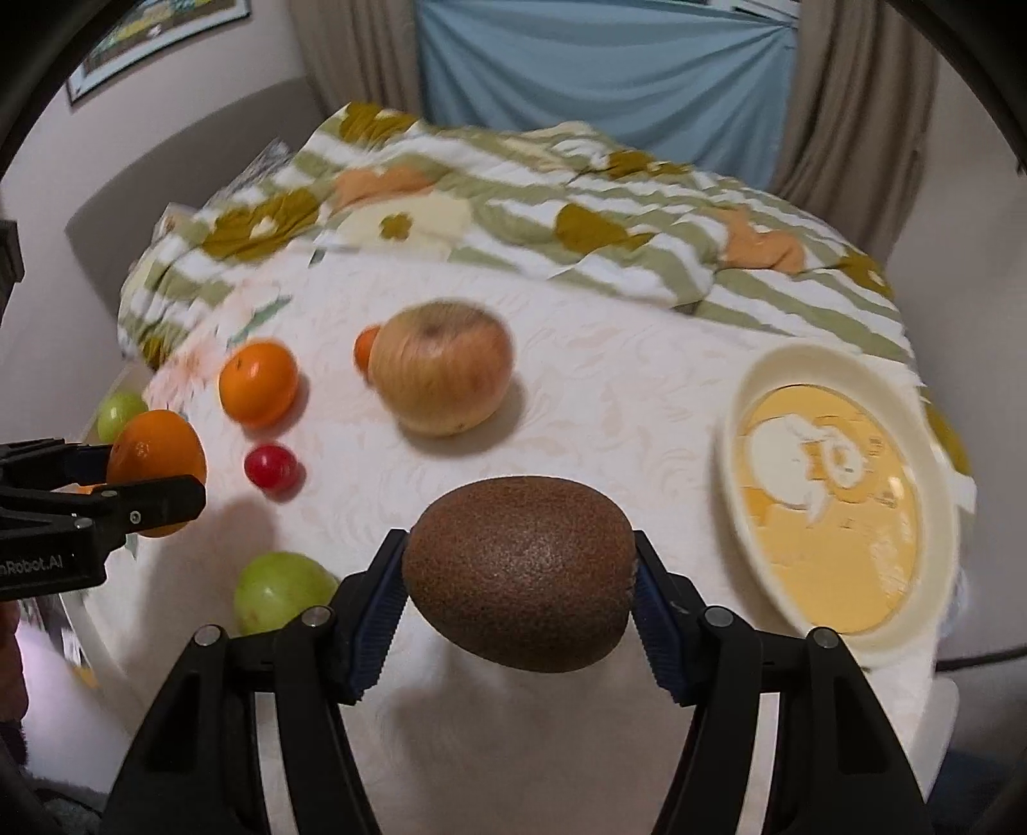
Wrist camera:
Query: Give the 3D coordinates of the big apple relative to the camera origin, in cm, with the axis convention x forward, y right, z up.
Result: [16.6, -3.0, 2.7]
